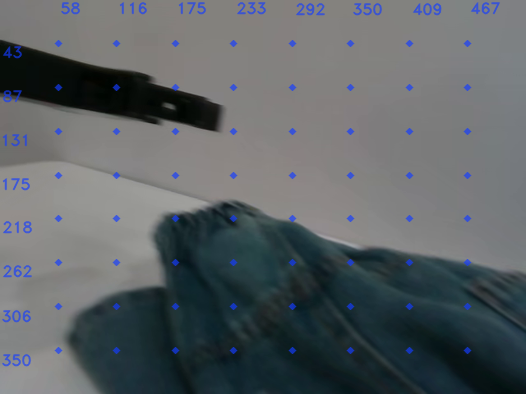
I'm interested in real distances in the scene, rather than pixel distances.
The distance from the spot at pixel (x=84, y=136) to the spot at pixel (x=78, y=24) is 5.8 in.
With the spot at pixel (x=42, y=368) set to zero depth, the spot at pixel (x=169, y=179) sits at 13.5 in.
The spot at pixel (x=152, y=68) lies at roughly 22.8 in from the camera.
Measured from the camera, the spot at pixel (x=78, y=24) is 25.0 in away.
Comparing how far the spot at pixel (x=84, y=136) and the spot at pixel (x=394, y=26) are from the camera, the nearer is the spot at pixel (x=394, y=26).
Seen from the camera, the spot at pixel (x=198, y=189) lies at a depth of 23.1 in.
